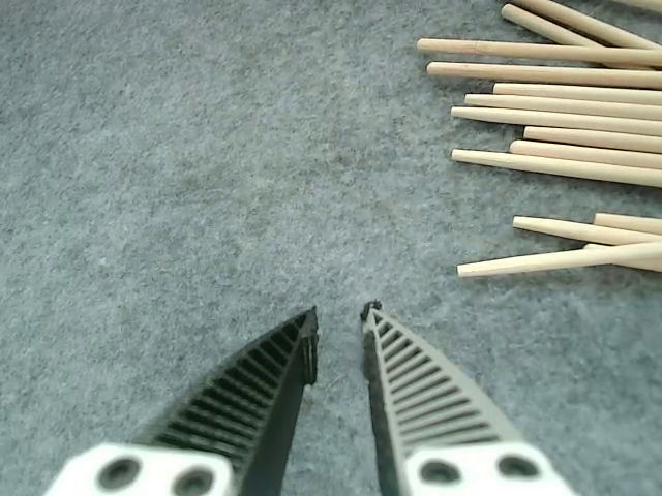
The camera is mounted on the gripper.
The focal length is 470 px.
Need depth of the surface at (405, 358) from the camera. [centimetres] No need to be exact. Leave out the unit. 11
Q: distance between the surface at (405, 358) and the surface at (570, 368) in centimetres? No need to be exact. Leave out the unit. 7
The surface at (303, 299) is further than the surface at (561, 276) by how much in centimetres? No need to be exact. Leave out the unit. 3
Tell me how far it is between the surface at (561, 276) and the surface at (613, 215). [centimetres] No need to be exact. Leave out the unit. 3
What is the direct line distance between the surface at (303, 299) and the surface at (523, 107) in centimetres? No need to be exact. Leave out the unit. 11
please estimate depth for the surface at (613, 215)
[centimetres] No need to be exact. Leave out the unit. 15
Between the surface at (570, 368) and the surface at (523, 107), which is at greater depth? surface at (523, 107)
